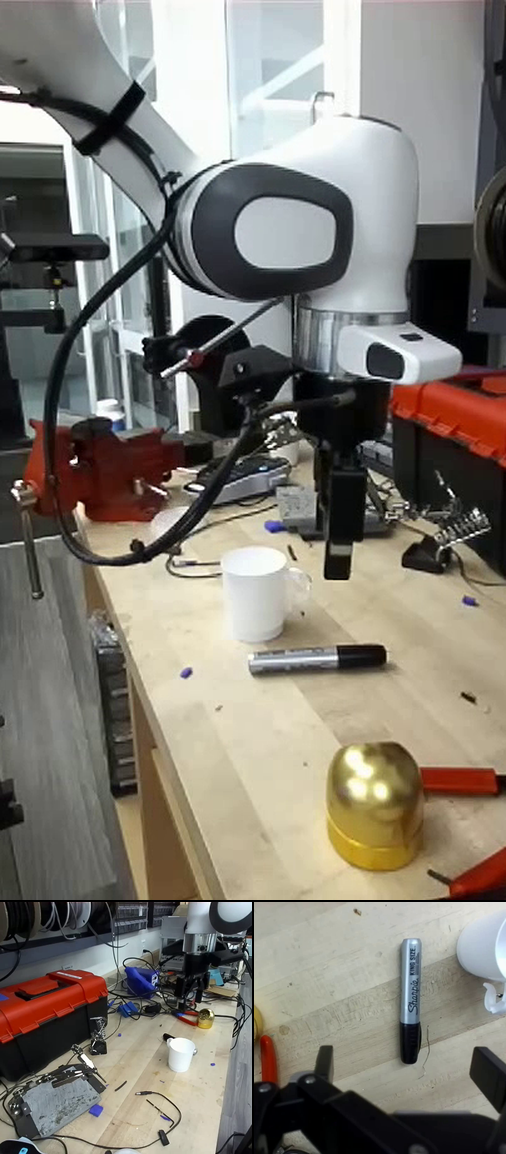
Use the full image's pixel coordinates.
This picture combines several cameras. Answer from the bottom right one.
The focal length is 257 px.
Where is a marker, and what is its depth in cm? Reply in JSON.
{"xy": [411, 1000], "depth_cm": 27.8}
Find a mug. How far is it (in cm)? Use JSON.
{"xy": [484, 947], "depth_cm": 22.2}
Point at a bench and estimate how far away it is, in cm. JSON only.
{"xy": [339, 990], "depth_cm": 29.2}
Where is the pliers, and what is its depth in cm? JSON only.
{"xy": [268, 1059], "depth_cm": 29.5}
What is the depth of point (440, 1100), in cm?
33.9
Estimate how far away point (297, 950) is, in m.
0.278
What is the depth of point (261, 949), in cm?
27.6
